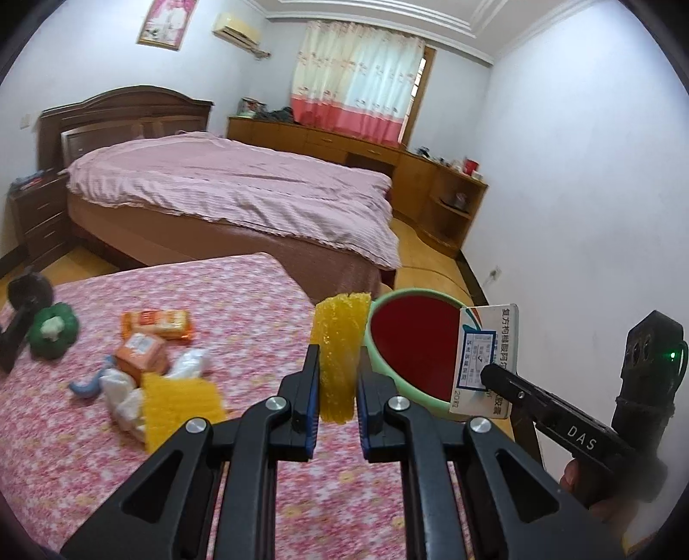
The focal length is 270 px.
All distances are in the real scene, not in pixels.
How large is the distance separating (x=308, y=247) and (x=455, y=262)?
1940 mm

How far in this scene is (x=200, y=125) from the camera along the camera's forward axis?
2266 millimetres

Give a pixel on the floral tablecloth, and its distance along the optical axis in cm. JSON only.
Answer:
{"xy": [241, 302], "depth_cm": 36.3}

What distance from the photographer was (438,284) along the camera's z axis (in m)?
1.906

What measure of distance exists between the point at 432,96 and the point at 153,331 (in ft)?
11.958

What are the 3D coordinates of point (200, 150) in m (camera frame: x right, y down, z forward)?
(-1.112, -1.060, 1.680)

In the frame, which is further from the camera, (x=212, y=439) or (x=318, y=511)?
(x=318, y=511)

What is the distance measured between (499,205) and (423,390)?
6.000 feet

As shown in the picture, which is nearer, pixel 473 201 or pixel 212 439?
pixel 212 439

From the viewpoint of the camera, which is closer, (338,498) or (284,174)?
(338,498)

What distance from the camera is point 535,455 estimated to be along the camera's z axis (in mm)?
671

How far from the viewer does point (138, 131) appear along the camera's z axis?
4.736 ft

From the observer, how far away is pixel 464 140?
8.893 ft

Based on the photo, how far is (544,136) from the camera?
3.817 feet

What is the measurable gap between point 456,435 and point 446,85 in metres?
3.742

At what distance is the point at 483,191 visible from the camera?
2.075m

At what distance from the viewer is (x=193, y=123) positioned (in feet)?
7.004

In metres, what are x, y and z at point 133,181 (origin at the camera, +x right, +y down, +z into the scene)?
(-1.006, -0.500, 0.912)
